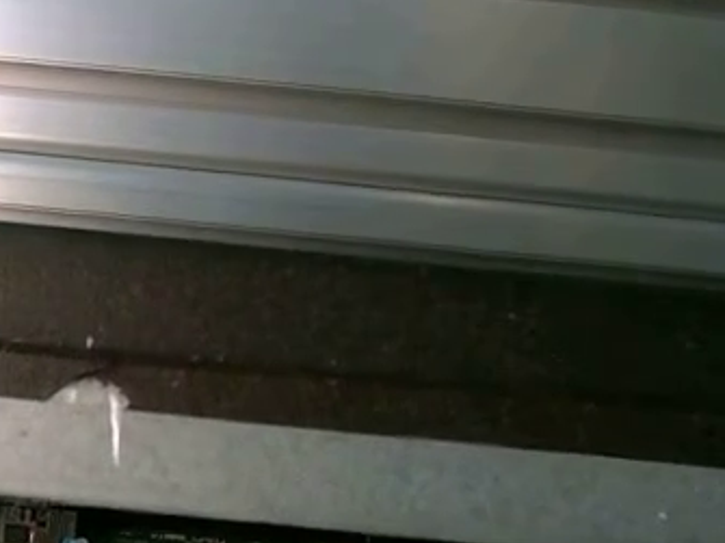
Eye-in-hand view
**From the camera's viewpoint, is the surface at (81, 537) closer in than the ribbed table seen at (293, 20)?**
Yep

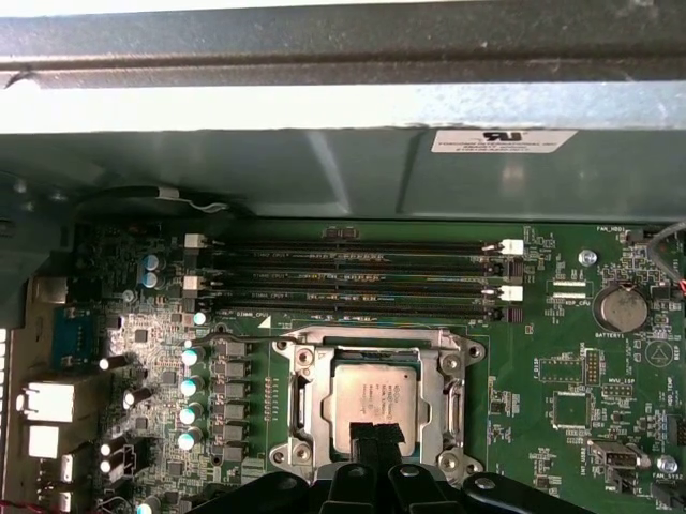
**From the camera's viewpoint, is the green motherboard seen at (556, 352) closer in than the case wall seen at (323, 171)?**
Nope

